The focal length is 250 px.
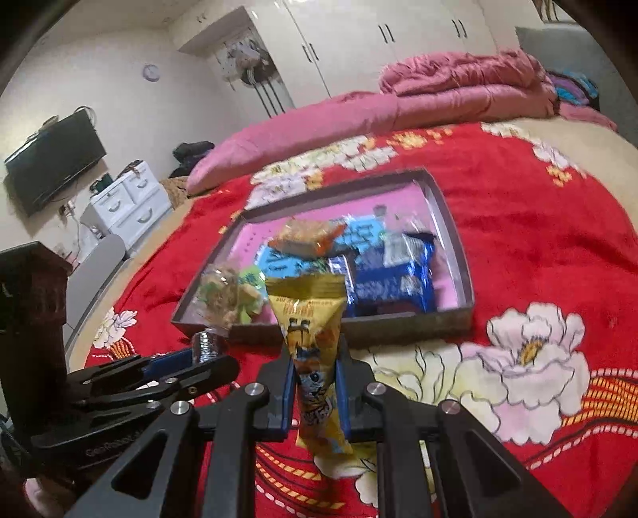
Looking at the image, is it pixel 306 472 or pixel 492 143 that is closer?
pixel 306 472

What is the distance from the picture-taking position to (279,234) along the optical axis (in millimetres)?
299

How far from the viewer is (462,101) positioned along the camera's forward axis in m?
0.451

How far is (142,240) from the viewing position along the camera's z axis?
1255mm

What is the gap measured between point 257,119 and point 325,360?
3.612 m

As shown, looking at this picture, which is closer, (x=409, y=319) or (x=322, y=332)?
(x=322, y=332)

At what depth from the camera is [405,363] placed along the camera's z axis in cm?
15.6

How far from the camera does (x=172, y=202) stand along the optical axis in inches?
58.49

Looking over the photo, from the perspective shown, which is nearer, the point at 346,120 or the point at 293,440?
the point at 293,440

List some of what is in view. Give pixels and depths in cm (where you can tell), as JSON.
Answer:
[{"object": "tray", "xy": [459, 235]}, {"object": "wall television", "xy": [51, 167]}, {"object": "long yellow snack packet", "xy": [312, 343], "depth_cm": 9.3}]

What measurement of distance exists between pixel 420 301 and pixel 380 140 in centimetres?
43.3

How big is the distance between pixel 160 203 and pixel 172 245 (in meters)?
1.242

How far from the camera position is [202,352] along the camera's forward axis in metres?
0.146

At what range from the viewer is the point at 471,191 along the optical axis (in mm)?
241

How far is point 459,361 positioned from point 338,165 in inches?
14.90

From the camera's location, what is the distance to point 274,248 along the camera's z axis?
1.063ft

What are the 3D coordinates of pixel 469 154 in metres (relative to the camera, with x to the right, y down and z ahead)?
(0.242, -0.198, 0.294)

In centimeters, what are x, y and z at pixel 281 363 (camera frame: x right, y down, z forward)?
(-1.4, 3.4, 9.5)
